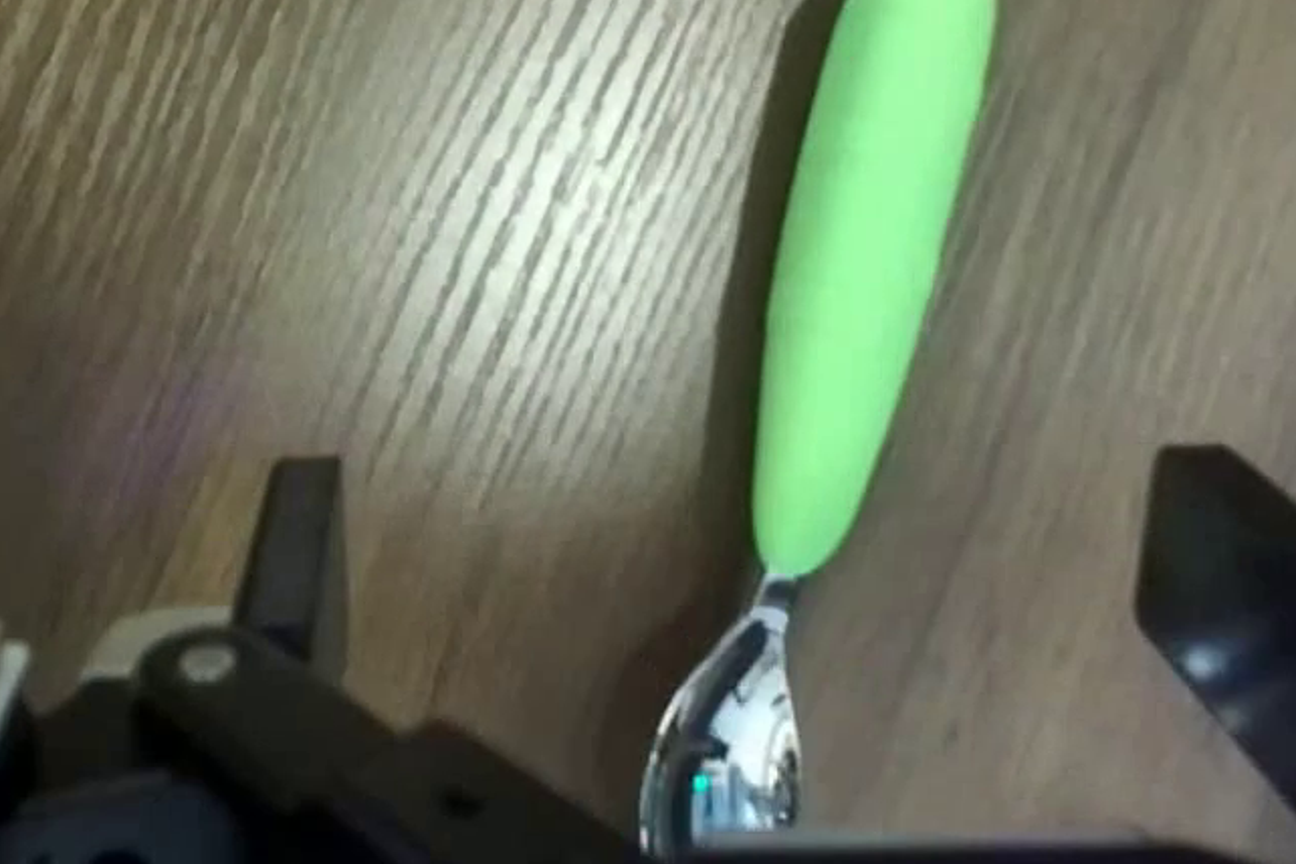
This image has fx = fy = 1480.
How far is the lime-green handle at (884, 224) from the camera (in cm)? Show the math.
True size ≈ 2.3 cm
Edges: (790, 201), (943, 239)
Size in the image = sqrt((943 - 790)^2 + (239 - 201)^2) = 158 px
Distance = focal length * true size / size in the image = 1480 * 2.3 / 158 = 21.5 cm
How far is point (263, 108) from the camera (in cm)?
19.7
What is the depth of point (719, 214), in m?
0.213
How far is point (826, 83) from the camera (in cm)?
21.2
